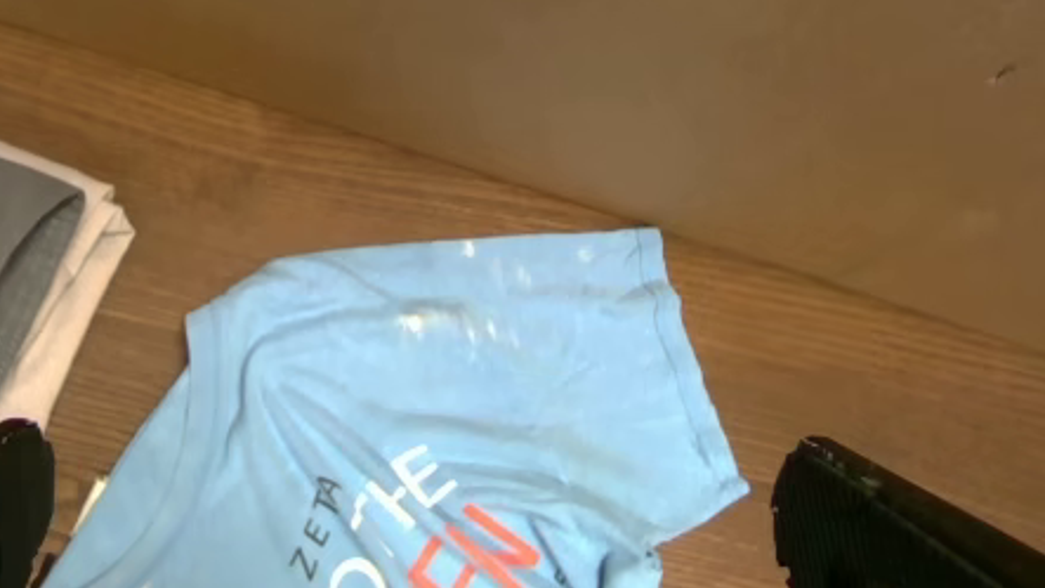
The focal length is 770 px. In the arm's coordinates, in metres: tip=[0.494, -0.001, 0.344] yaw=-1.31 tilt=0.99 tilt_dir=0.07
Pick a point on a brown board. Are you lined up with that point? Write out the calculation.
Brown board: at (751, 1)
Where the gripper would land if lowered straight down: (223, 574)
Gap right in the picture ≈ 0.191 m
Gap up in the picture ≈ 0.230 m
Picture right, in the arm's axes = (cos(yaw), sin(yaw)) = (cos(-1.31), sin(-1.31)) = (0.258, -0.966)
Picture up, in the arm's axes = (-sin(yaw), cos(yaw)) = (0.966, 0.258)
Move = gap right × picture right + gap up × picture up = 0.191 × (0.258, -0.966) + 0.230 × (0.966, 0.258) = (0.271, -0.125) m
New position = tip + move = (0.494, -0.001) + (0.271, -0.125) = (0.765, -0.126) m
Length of the move = √(0.271² + (-0.125)²) = 0.298 m
Lined up (within 0.02 m)? 0.298 ≥ 0.02, so no
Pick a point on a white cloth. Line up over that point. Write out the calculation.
White cloth: at (104, 234)
Where the gripper would land if lowered straight down: (223, 574)
Gap right in the picture ≈ -0.088 m
Gap up in the picture ≈ 0.169 m
Picture right, in the arm's axes = (cos(yaw), sin(yaw)) = (cos(-1.31), sin(-1.31)) = (0.258, -0.966)
Picture up, in the arm's axes = (-sin(yaw), cos(yaw)) = (0.966, 0.258)
Move = gap right × picture right + gap up × picture up = -0.088 × (0.258, -0.966) + 0.169 × (0.966, 0.258) = (0.141, 0.129) m
New position = tip + move = (0.494, -0.001) + (0.141, 0.129) = (0.635, 0.128) m
Length of the move = √(0.141² + 0.129²) = 0.191 m
Lined up before moving (within 0.02 m)? 0.191 ≥ 0.02, so no
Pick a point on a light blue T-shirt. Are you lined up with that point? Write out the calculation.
Light blue T-shirt: at (430, 442)
Where the gripper would land if lowered straight down: (223, 574)
Gap right in the picture ≈ 0.109 m
Gap up in the picture ≈ 0.072 m
Picture right, in the arm's axes = (cos(yaw), sin(yaw)) = (cos(-1.31), sin(-1.31)) = (0.258, -0.966)
Picture up, in the arm's axes = (-sin(yaw), cos(yaw)) = (0.966, 0.258)
Move = gap right × picture right + gap up × picture up = 0.109 × (0.258, -0.966) + 0.072 × (0.966, 0.258) = (0.098, -0.087) m
New position = tip + move = (0.494, -0.001) + (0.098, -0.087) = (0.592, -0.088) m
Length of the move = √(0.098² + (-0.087)²) = 0.131 m
Lined up (within 0.02 m)? 0.131 ≥ 0.02, so no
